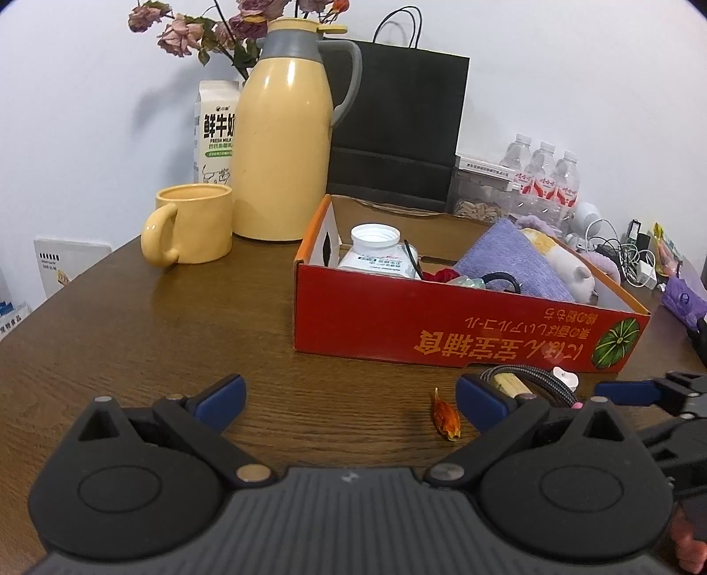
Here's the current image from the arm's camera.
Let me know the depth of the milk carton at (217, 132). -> 43.8 cm
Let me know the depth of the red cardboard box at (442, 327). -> 21.7 cm
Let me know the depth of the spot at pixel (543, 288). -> 26.7 cm
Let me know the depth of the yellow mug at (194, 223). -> 31.8 cm
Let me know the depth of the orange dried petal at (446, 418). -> 17.9 cm
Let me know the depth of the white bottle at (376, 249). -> 26.3 cm
